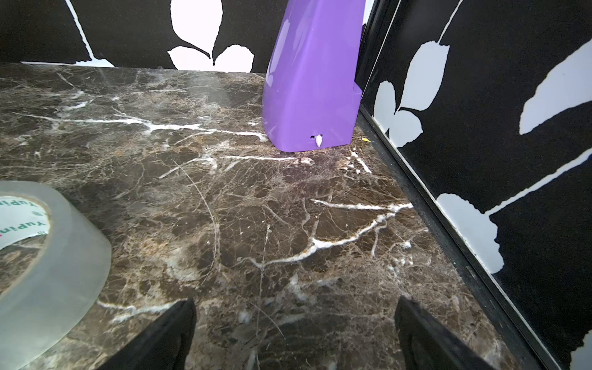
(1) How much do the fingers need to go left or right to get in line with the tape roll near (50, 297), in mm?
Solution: Something like 127 mm to the left.
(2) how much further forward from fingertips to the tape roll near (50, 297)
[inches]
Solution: 0.4 in in the pointing direction.
